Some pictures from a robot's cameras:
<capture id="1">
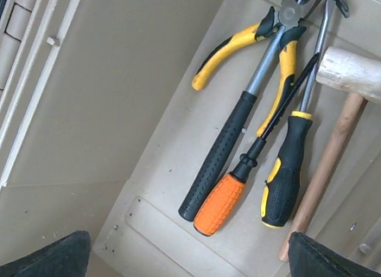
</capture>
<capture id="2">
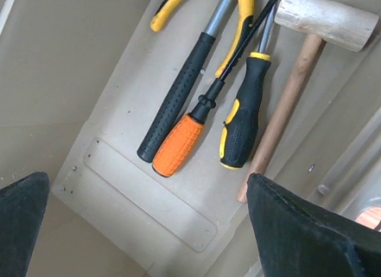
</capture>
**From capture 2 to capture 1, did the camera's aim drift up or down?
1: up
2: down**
1

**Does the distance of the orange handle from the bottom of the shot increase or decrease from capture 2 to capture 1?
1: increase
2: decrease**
2

